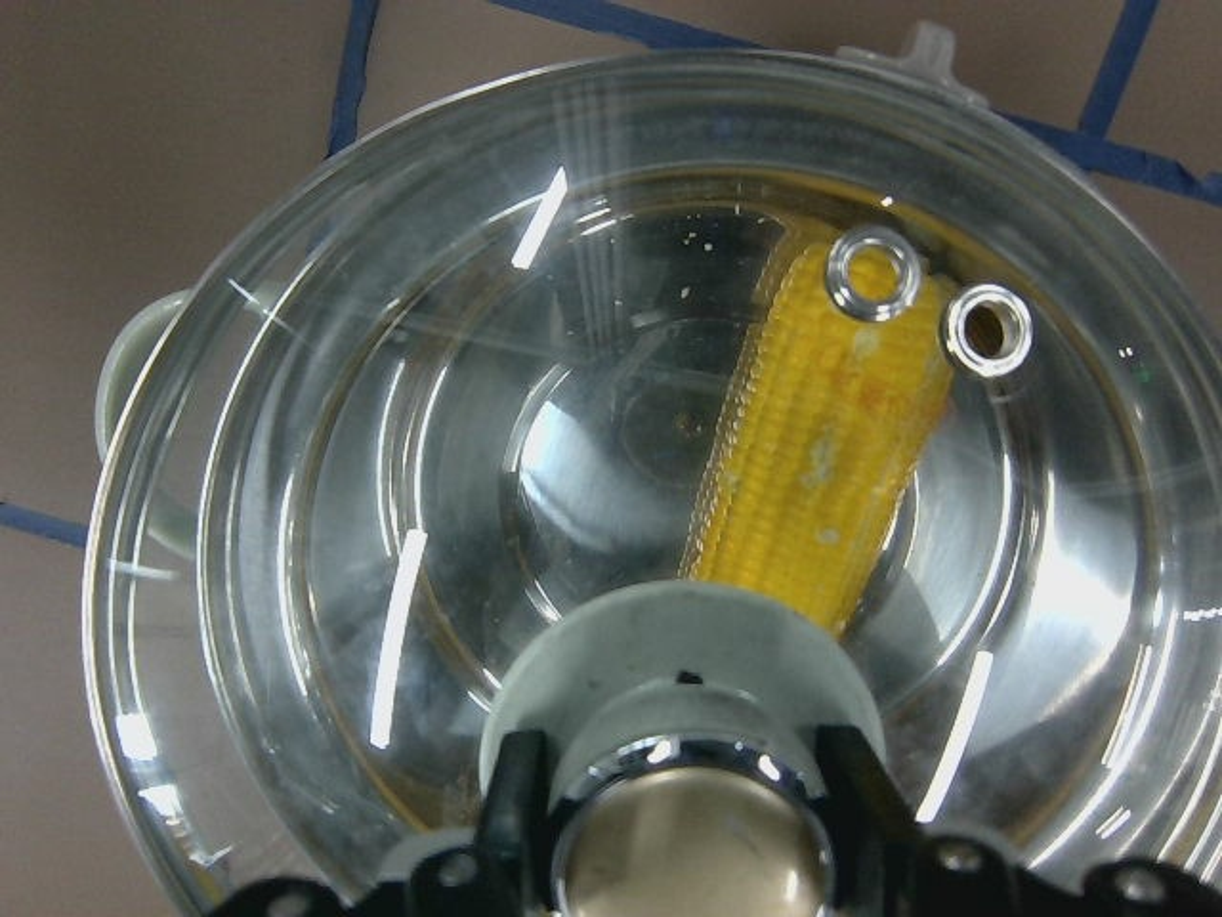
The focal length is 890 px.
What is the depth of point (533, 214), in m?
0.193
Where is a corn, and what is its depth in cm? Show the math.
Position in the image: (837, 396)
Opposite edges: (731, 391), (915, 464)
Size in the image = √((915 − 731)² + (464 − 391)²) = 198 px
Physical size ≈ 5.4 cm
Distance = focal length × physical size ÷ size in the image = 890 × 5.4 ÷ 198 = 24.3 cm
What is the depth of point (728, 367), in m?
0.267
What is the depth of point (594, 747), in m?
0.132
